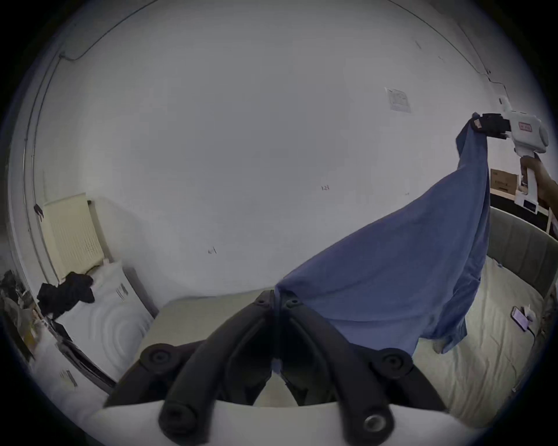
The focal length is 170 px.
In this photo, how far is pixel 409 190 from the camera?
2.821ft

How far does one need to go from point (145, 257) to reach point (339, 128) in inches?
52.43

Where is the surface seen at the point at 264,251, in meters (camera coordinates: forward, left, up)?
(0.852, 0.075, -0.148)

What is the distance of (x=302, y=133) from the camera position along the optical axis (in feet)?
2.33

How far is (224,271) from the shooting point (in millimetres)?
859

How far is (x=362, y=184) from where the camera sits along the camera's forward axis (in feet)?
2.67

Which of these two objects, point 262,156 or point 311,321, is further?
point 262,156

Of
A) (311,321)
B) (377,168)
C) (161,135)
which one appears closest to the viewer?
(311,321)

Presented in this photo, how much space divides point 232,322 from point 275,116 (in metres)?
0.82

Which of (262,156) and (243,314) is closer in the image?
(243,314)

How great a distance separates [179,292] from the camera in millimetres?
873

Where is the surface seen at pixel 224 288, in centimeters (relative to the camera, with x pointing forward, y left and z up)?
(88.7, 32.4, -37.9)

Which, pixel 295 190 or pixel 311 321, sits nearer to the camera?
pixel 311 321

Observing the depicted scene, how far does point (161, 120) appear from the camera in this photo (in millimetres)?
593

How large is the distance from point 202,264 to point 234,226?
0.971ft

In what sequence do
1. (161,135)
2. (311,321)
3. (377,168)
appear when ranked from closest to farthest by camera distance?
(311,321)
(161,135)
(377,168)

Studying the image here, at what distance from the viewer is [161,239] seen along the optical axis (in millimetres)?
770

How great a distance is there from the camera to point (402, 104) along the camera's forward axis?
690mm

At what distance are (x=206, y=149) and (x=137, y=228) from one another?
0.62 m

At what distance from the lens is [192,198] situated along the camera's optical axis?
0.73 metres

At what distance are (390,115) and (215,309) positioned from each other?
150.1 centimetres

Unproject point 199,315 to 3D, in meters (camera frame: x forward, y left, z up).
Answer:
(0.701, 0.411, -0.472)

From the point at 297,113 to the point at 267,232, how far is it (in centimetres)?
61.2
